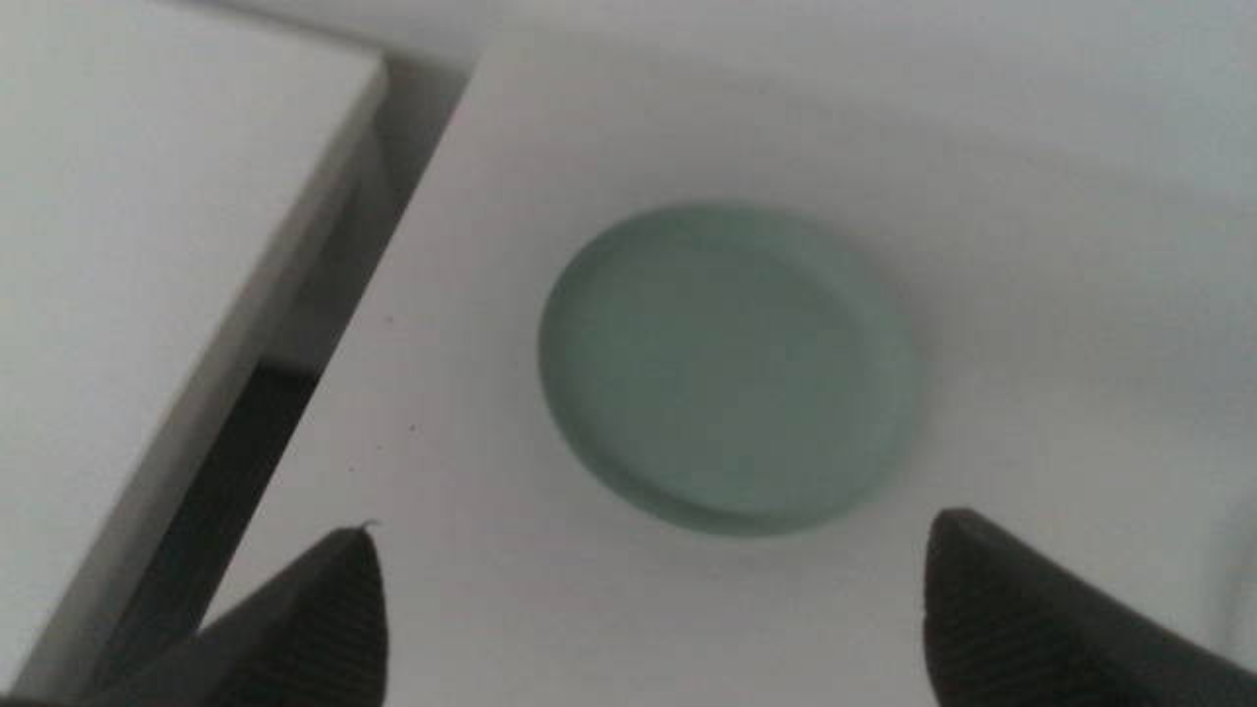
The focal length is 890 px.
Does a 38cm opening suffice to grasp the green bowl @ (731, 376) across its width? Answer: Yes
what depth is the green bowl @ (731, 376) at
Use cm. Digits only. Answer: 44.7
